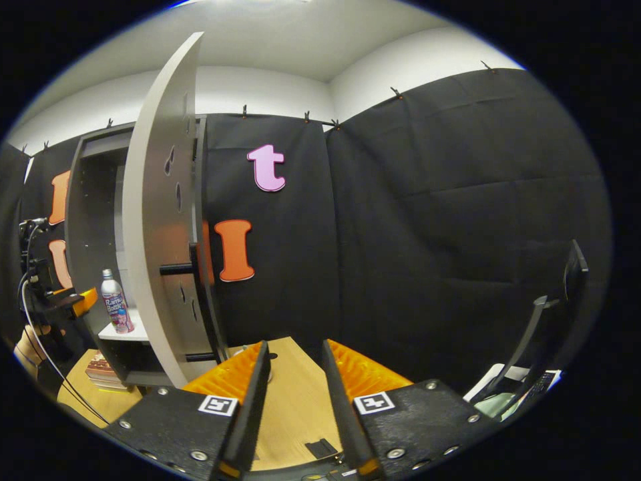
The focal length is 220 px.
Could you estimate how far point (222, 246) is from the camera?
2.606 ft

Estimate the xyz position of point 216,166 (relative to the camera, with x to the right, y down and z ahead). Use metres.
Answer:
(-0.448, -0.374, 0.786)

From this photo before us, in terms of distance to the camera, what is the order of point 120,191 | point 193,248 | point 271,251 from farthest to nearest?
point 271,251 → point 120,191 → point 193,248

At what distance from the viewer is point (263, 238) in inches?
35.37

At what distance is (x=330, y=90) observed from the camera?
5.641ft

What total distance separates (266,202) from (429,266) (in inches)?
29.21

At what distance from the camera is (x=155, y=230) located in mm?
118

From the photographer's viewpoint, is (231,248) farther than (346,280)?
No

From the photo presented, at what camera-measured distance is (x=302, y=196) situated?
1011mm

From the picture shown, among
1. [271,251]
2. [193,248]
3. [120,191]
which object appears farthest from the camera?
[271,251]

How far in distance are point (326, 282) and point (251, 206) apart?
559mm

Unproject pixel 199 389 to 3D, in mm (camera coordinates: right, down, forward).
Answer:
(-55, 83, 65)

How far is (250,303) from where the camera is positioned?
0.848m

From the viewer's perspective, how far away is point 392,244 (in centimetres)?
82.3

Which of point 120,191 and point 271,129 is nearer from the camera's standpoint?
point 120,191

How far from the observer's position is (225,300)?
786 mm

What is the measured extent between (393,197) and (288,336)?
870mm

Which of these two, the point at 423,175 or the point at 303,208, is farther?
the point at 303,208

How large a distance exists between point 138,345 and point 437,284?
118.6cm

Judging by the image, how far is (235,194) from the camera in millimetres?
831

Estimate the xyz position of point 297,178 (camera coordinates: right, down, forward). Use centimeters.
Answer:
(-10.9, -35.7, 100.8)

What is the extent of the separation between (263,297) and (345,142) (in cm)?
99.7

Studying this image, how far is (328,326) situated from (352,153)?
1.040m
